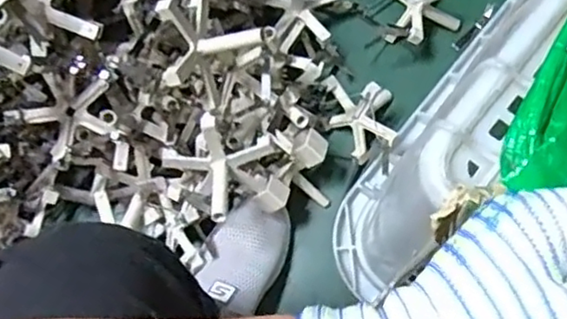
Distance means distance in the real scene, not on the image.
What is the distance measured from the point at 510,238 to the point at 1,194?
0.605 meters

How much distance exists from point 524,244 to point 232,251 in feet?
1.737

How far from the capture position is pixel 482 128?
361mm

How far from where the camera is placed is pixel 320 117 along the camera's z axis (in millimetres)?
770

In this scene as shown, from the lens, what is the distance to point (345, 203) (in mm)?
743

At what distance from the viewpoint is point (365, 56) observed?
2.590 feet

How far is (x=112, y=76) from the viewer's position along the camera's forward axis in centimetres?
64.6

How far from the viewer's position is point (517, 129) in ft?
1.058

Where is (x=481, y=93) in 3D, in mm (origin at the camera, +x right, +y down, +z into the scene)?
(119, -40, 367)

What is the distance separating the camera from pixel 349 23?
0.795 meters

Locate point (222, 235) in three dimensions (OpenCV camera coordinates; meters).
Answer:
(-0.066, 0.085, 0.724)

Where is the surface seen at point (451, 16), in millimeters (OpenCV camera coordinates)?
(213, -180, 777)

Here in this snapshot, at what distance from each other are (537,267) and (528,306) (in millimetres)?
14

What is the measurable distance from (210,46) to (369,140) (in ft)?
0.773

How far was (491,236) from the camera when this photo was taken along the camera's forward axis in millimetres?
218

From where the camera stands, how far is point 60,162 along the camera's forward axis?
2.163ft

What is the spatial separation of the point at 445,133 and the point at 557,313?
0.177m

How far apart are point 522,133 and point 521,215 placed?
0.387 feet
